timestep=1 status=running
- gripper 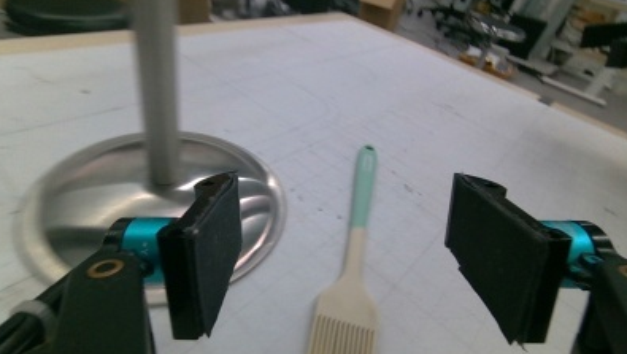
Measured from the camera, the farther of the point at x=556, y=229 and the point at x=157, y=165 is the point at x=157, y=165.
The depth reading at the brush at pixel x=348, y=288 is 19 centimeters.
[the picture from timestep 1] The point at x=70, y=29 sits 94 centimeters from the camera.
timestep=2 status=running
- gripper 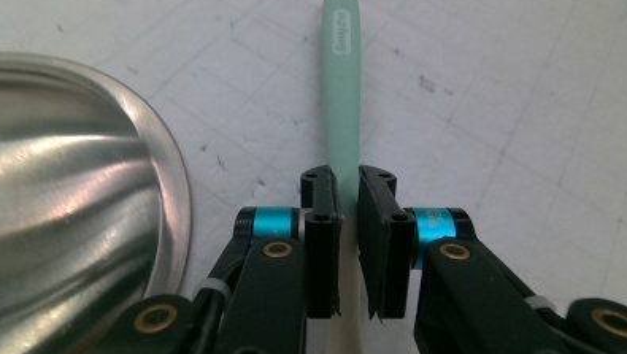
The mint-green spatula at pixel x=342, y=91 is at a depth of 13 centimeters.
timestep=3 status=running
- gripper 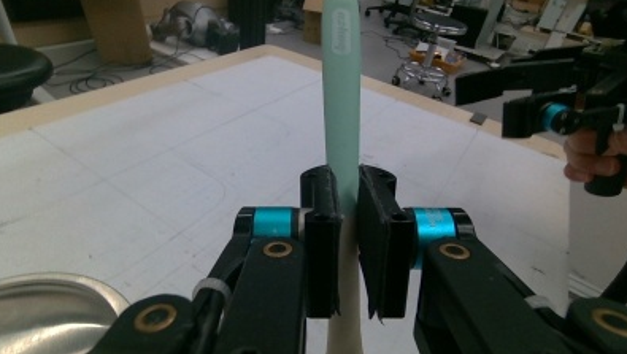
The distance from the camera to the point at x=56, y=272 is 22 centimeters.
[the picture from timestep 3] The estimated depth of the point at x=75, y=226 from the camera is 26 centimeters.
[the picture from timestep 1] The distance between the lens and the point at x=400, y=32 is 327 centimeters.
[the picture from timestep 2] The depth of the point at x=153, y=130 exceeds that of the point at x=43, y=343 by 3 centimeters.
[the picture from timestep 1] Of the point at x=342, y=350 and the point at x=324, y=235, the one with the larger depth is the point at x=324, y=235.
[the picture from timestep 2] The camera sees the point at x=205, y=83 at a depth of 14 centimeters.
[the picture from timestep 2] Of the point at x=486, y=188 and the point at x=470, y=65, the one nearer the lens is the point at x=486, y=188.
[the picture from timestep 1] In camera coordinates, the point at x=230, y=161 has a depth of 25 centimeters.
